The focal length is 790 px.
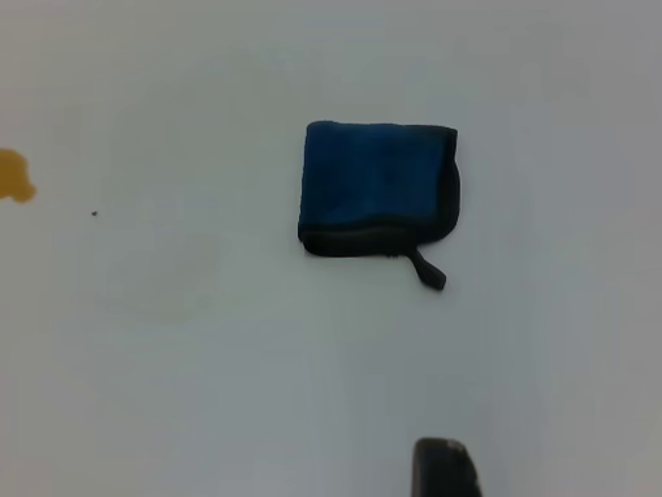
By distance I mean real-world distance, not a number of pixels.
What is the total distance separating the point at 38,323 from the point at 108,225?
0.089 meters

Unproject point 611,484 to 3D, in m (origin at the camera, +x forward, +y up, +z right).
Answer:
(0.474, -0.140, 0.165)

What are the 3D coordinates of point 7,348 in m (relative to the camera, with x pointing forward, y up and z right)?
(0.526, -0.067, -0.219)

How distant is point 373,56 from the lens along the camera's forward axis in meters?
0.670

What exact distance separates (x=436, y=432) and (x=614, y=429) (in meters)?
0.108

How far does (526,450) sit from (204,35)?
0.432 metres

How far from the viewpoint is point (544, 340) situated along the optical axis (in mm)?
526

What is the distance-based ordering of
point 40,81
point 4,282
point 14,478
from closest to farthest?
1. point 14,478
2. point 4,282
3. point 40,81

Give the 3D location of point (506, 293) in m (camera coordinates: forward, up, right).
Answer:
(0.545, -0.031, 0.119)

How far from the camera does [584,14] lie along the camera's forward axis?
69.0 cm

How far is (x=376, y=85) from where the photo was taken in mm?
652

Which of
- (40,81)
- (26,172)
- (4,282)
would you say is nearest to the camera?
(4,282)

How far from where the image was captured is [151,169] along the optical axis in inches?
23.95

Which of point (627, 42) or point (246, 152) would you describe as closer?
point (246, 152)

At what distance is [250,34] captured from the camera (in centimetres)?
68.8

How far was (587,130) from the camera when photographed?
62.1 centimetres

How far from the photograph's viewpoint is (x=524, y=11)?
2.278 ft

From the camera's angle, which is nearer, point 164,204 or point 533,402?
point 533,402

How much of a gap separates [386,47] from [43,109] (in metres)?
0.288

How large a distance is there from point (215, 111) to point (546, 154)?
26.1 centimetres

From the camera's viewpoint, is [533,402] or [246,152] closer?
[533,402]

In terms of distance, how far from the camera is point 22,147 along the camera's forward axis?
623 millimetres

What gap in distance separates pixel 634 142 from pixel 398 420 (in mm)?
288
